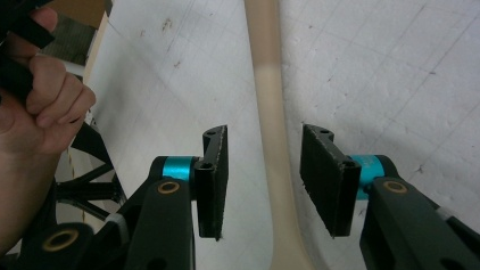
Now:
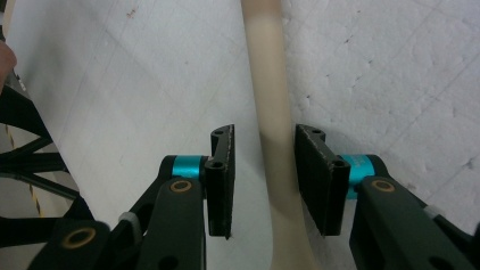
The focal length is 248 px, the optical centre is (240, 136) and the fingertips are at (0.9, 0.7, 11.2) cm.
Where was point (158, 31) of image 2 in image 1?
[196, 77]
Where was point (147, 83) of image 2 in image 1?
[186, 116]
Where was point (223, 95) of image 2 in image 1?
[241, 123]
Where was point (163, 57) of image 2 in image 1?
[198, 96]
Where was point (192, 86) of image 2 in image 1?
[219, 117]
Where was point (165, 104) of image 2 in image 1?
[198, 131]
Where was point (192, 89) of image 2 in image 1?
[219, 119]
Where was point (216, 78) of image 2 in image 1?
[236, 110]
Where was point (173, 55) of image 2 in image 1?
[206, 94]
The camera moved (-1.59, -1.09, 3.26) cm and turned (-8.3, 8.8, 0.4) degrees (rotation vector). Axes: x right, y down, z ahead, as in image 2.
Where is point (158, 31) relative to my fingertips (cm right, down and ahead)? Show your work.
Match in image 1: (196, 77)
Lens distortion: small
Without the rotation = (196, 77) rotated by (8.3, -8.8, -0.4) degrees = (151, 34)
Disparity in x = 151 − 158 = -7 px, too small to triangulate
Depth ≈ 15.6 cm
Right of the camera = (x − centre x) × depth ÷ focal length = (158 − 240) × 15.6 ÷ 248 = -5.2 cm
Down from the camera = (y − centre y) × depth ÷ focal length = (31 − 136) × 15.6 ÷ 248 = -6.6 cm
From the fingertips = (right, down, depth) − fingertips = (-5.2, -6.6, 15.6) − (0.9, 0.7, 11.2) = (-6.1, -7.3, 4.4) cm
Between the fingers? no
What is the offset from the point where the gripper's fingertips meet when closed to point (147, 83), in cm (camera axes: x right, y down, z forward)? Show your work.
Match in image 1: (186, 116)
Lens distortion: small
Without the rotation = (186, 116) rotated by (8.3, -8.8, -0.4) degrees = (142, 78)
Disparity in x = 142 − 147 = -5 px, too small to triangulate
Depth ≈ 16.2 cm
Right of the camera = (x − centre x) × depth ÷ focal length = (147 − 240) × 16.2 ÷ 248 = -6.1 cm
Down from the camera = (y − centre y) × depth ÷ focal length = (83 − 136) × 16.2 ÷ 248 = -3.5 cm
From the fingertips = (right, down, depth) − fingertips = (-6.1, -3.5, 16.2) − (0.9, 0.7, 11.2) = (-7.0, -4.2, 5.0) cm
Between the fingers? no
